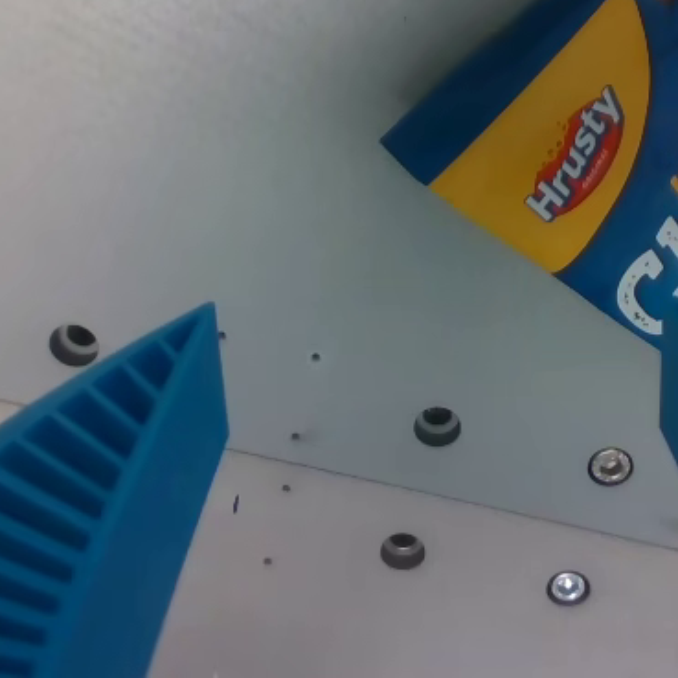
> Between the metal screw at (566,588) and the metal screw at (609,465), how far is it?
approx. 6.2 centimeters
